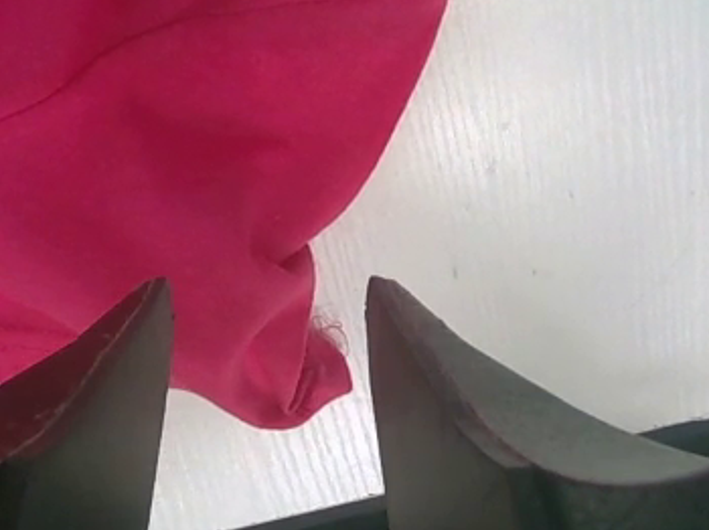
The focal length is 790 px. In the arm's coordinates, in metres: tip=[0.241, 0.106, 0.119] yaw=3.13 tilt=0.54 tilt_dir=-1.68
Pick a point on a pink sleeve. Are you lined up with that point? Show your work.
Pink sleeve: pixel (205, 148)
Where the gripper would land: (251, 157)
Offset right in the image ≈ -0.013 m
Offset up in the image ≈ 0.003 m
Image right, in the arm's axes = (cos(yaw), sin(yaw)) = (cos(3.13), sin(3.13)) = (-1.000, 0.012)
Image up, in the arm's axes = (-sin(yaw), cos(yaw)) = (-0.012, -1.000)
Move = offset right × image right + offset up × image up = -0.013 × (-1.000, 0.012) + 0.003 × (-0.012, -1.000) = (0.013, -0.003) m
New position = tip + move = (0.241, 0.106) + (0.013, -0.003) = (0.254, 0.103) m
Length of the move = √(0.013² + (-0.003)²) = 0.013 m
Lined up (within 0.02 m)? 0.013 < 0.02, so yes
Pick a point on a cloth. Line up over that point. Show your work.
Cloth: pixel (53, 3)
Where the gripper would land: (251, 157)
Offset right in the image ≈ -0.054 m
Offset up in the image ≈ 0.046 m
Image right, in the arm's axes = (cos(yaw), sin(yaw)) = (cos(3.13), sin(3.13)) = (-1.000, 0.012)
Image up, in the arm's axes = (-sin(yaw), cos(yaw)) = (-0.012, -1.000)
Move = offset right × image right + offset up × image up = -0.054 × (-1.000, 0.012) + 0.046 × (-0.012, -1.000) = (0.053, -0.047) m
New position = tip + move = (0.241, 0.106) + (0.053, -0.047) = (0.294, 0.059) m
Length of the move = √(0.053² + (-0.047)²) = 0.071 m
Lined up before the move (within 0.02 m)? 0.071 ≥ 0.02, so no
